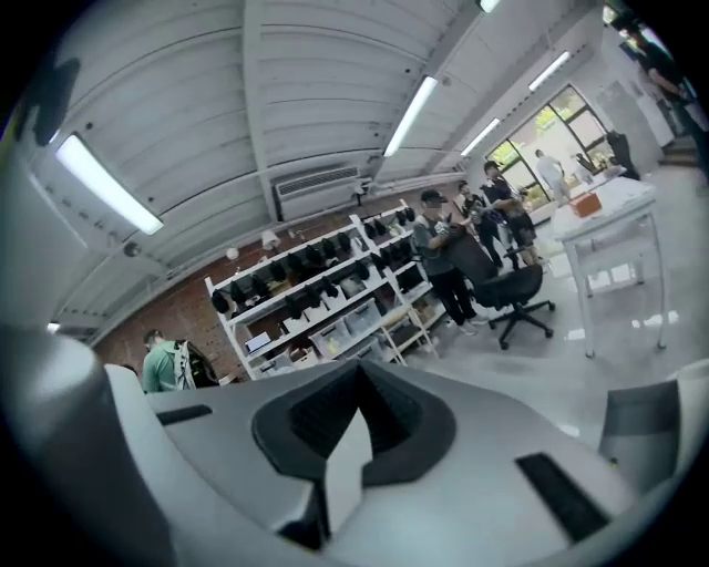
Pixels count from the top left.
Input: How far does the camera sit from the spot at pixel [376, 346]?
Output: 1.87 m.
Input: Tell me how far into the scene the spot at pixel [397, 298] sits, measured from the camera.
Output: 2.23 m.
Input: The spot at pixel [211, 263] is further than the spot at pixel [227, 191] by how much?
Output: 0.46 m.
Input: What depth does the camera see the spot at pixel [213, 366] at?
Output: 1.75 m.
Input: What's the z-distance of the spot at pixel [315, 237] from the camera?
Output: 2.66 m.
